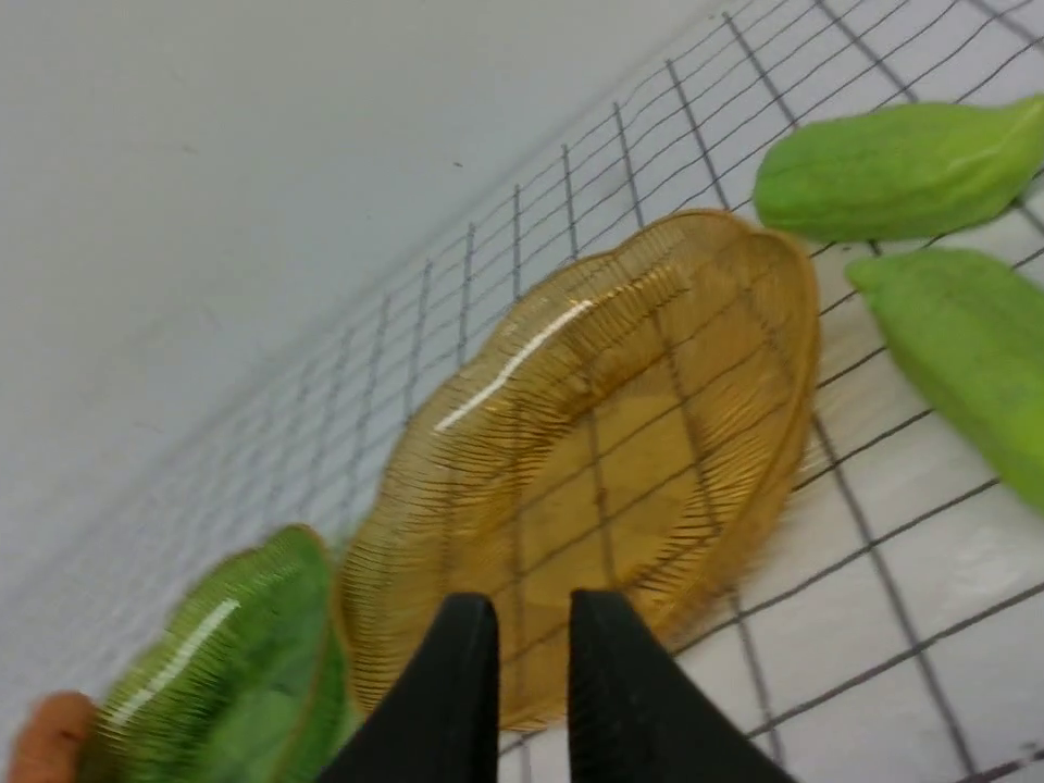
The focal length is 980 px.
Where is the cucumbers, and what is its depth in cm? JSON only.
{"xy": [902, 169], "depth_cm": 34.9}
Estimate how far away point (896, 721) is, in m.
0.26
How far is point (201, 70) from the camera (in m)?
0.72
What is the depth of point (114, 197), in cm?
77.8
